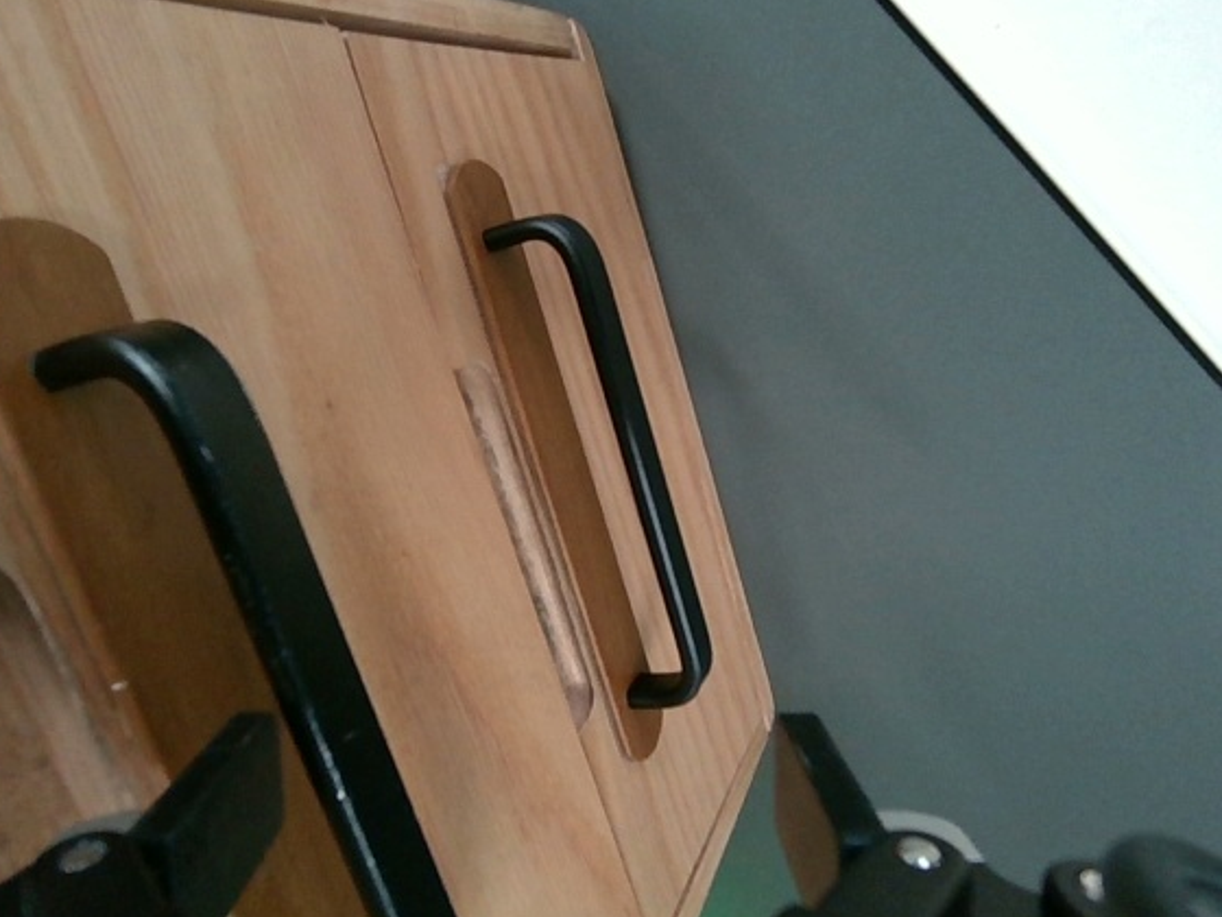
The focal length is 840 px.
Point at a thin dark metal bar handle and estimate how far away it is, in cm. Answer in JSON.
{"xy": [171, 363], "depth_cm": 12.3}
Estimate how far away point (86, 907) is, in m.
0.090
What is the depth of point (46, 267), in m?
0.137
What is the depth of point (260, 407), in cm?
17.4
